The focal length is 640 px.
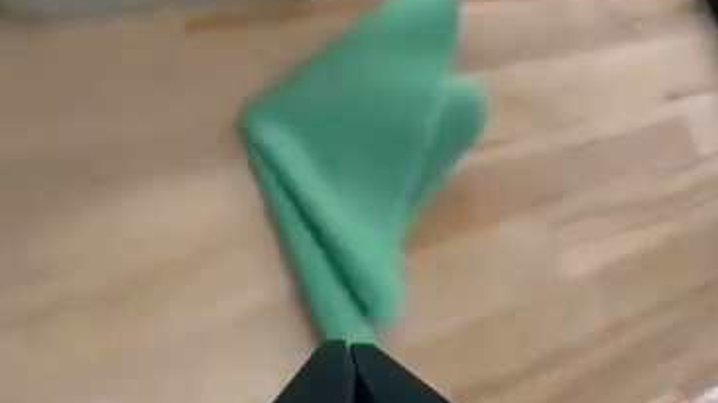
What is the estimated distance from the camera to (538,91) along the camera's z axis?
425 mm

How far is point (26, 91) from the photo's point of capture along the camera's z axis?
0.262 metres

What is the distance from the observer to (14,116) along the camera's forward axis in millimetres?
257

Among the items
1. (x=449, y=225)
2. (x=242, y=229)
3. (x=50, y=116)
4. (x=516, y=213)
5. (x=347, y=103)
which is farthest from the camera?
(x=516, y=213)

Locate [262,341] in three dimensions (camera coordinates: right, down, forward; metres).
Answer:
(-0.044, 0.064, 0.284)

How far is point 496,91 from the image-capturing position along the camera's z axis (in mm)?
406

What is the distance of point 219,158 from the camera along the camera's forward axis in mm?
300

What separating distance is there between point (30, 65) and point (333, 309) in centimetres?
17.2

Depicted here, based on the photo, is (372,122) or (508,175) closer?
(372,122)

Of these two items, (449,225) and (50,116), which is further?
(449,225)

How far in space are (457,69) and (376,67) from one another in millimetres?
80

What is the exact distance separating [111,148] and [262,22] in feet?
0.351

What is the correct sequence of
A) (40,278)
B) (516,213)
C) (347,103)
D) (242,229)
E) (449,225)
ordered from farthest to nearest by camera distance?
(516,213)
(449,225)
(347,103)
(242,229)
(40,278)

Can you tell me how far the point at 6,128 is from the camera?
254 mm

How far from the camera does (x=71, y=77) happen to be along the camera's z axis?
0.900 ft

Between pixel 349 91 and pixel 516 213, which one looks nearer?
pixel 349 91

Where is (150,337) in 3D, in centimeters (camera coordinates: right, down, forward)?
(-8.9, 5.8, 25.9)

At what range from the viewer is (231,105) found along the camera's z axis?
31.1 centimetres

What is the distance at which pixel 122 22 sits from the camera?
0.293 m

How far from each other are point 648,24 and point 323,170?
31.9 cm

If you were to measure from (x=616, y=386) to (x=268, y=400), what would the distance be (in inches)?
8.88

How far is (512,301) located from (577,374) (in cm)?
6.0

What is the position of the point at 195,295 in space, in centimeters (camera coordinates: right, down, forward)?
(-7.3, 4.2, 27.5)
